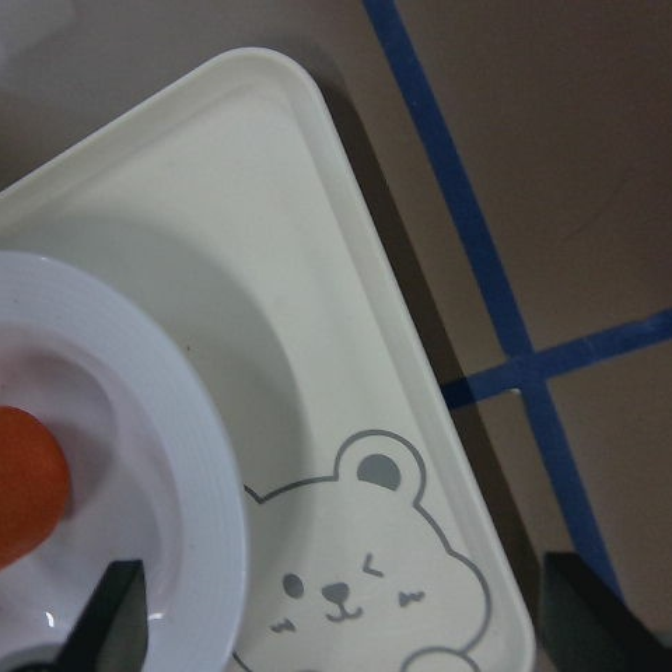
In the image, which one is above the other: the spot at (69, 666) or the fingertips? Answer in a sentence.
In the image, the fingertips are above the spot at (69, 666).
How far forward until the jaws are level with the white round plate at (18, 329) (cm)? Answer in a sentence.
The approach depth from the fingertips to the white round plate is about 11.8 cm.
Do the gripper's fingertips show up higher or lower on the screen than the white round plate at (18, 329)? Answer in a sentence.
The gripper's fingertips are lower in the photo.
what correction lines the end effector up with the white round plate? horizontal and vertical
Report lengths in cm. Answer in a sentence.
To line the gripper up with the white round plate, it should move 12.7 cm left and 5.1 cm up.
